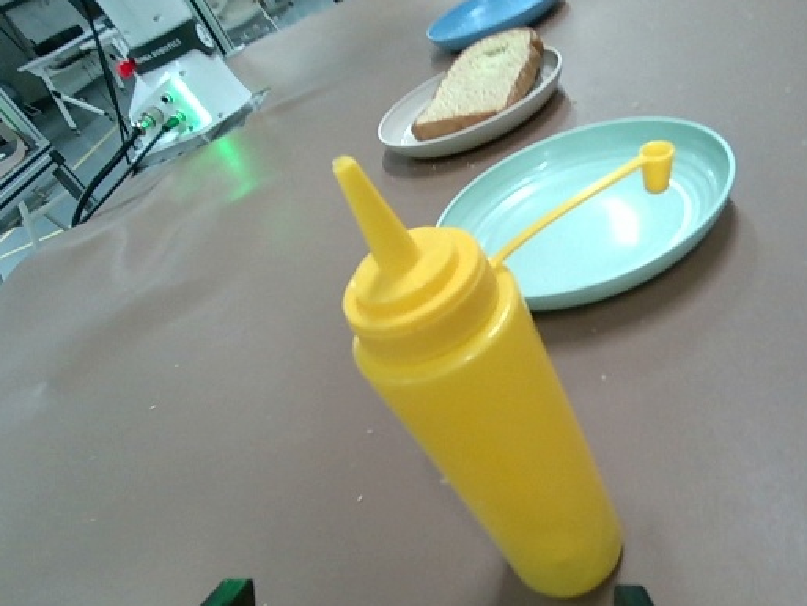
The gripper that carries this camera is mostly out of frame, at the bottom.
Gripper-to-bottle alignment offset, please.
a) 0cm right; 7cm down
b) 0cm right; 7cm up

b)

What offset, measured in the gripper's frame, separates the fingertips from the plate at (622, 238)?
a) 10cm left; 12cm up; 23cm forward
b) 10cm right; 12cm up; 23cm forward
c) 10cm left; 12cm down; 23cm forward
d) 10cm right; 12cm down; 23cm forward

b)

